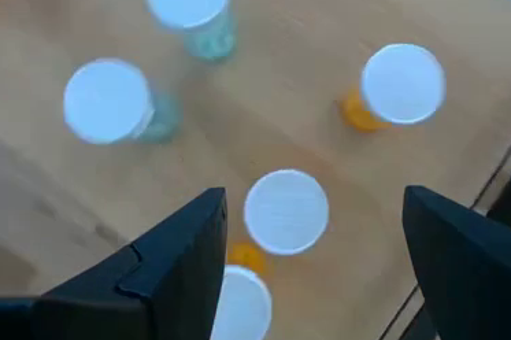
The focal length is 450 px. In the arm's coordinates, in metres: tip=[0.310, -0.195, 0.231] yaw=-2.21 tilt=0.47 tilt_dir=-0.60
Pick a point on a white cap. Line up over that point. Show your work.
White cap: pixel (285, 204)
Where the gripper would land: (315, 198)
Offset right in the image ~ -0.010 m
Offset up in the image ~ -0.002 m
Image right, in the arm's axes = (cos(yaw), sin(yaw)) = (cos(-2.21), sin(-2.21)) = (-0.597, -0.803)
Image up, in the arm's axes = (-sin(yaw), cos(yaw)) = (0.803, -0.597)
Move = offset right * image right + offset up * image up = -0.010 * (-0.597, -0.803) + (-0.002) * (0.803, -0.597) = (0.004, 0.009) m
Target = tip + move = (0.310, -0.195) + (0.004, 0.009) = (0.314, -0.186) m
Distance to move = sqrt(0.004**2 + 0.009**2) = 0.010 m
Lined up already (within 0.02 m)? 0.010 < 0.02, so yes
